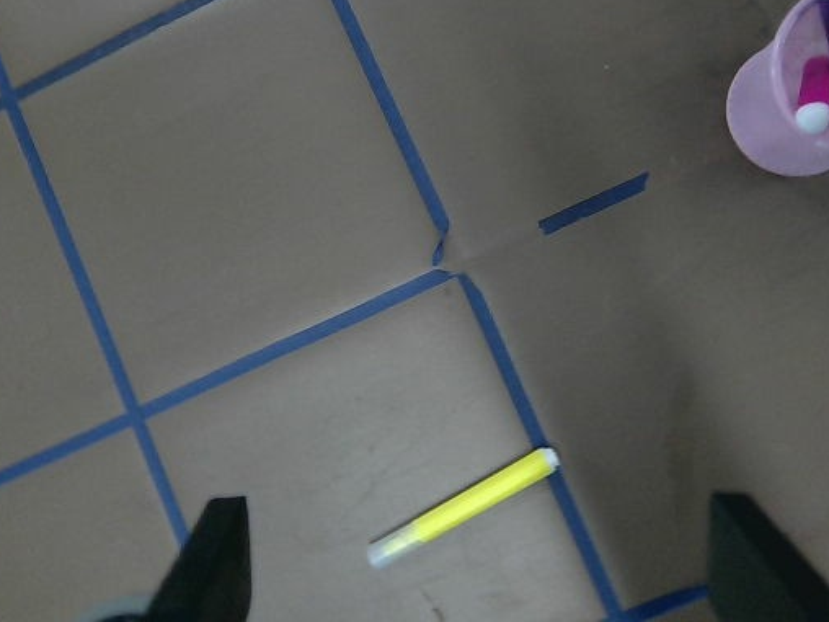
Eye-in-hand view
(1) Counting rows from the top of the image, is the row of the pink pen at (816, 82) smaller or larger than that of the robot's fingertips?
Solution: smaller
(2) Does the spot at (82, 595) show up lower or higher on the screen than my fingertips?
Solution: lower
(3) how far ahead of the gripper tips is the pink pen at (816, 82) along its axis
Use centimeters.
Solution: 22.9
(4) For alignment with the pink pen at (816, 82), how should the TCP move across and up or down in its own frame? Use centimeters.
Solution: 18.5 to the right, 11.0 up
